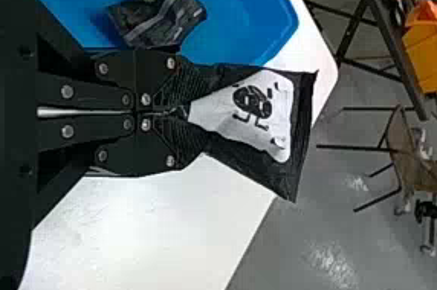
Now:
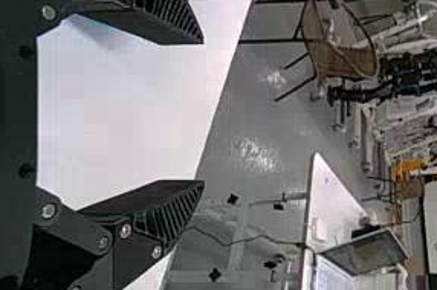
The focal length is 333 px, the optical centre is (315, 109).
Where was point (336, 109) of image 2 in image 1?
[425, 226]
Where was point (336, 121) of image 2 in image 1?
[425, 241]
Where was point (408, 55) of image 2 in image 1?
out of view
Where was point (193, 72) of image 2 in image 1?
[234, 189]
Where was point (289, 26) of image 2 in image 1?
[374, 134]
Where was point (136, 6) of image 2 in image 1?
moved
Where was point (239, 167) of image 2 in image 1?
[304, 284]
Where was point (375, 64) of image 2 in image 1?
out of view
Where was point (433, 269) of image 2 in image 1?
out of view
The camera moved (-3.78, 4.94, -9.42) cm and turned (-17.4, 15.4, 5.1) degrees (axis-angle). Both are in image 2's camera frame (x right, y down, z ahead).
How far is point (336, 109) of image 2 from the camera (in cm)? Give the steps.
Match in image 1: (425, 226)
Lens distortion: small
Corrected for the turn = (425, 226) rotated by (17.4, -15.4, -5.1) degrees = (333, 112)
Shift in x = 333 − 336 = -3 px, too small to triangulate
Depth ≈ 373.7 cm
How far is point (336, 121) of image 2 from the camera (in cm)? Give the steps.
Match in image 1: (425, 241)
Lens distortion: small
Corrected for the turn = (425, 241) rotated by (17.4, -15.4, -5.1) degrees = (333, 124)
Shift in x = 333 − 336 = -3 px, too small to triangulate
Depth ≈ 362.5 cm
